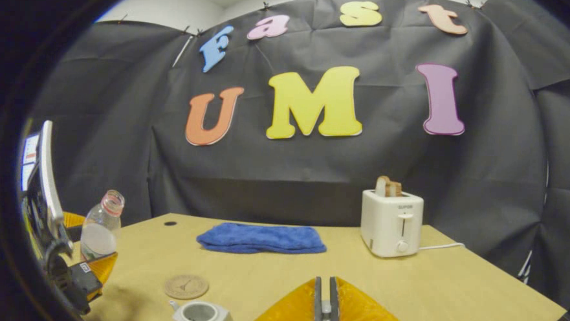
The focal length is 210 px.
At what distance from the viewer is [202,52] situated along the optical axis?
1.08 metres

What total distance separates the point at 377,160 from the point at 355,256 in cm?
35.5

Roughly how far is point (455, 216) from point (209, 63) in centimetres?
140.7

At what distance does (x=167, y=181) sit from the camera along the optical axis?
93.0cm

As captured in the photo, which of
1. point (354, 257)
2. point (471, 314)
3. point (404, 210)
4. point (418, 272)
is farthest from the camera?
point (354, 257)

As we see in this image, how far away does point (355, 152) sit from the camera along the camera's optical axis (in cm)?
65.3

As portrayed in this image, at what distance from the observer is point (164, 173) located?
36.89 inches

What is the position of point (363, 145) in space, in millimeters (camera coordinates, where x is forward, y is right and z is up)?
(644, 252, 61)

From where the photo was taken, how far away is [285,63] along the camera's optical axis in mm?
819

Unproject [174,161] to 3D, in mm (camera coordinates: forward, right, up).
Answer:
(915, -543, 12)

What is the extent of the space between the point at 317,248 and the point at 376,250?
0.15 metres

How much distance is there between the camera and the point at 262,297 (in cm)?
28.4

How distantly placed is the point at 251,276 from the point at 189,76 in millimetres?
1183

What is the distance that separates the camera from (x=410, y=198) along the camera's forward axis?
0.40m

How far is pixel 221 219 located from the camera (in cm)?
81.1

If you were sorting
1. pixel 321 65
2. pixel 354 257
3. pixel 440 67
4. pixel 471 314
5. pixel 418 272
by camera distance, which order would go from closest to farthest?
1. pixel 471 314
2. pixel 418 272
3. pixel 354 257
4. pixel 440 67
5. pixel 321 65

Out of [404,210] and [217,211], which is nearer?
[404,210]

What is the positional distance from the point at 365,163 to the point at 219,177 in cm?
56.5

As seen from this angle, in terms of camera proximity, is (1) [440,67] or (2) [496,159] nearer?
(2) [496,159]

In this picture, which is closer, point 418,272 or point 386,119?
point 418,272

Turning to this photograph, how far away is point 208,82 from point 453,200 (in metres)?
1.23

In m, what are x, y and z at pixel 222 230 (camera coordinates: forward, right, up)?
(0.595, -0.204, -0.234)

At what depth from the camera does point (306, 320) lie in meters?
0.07
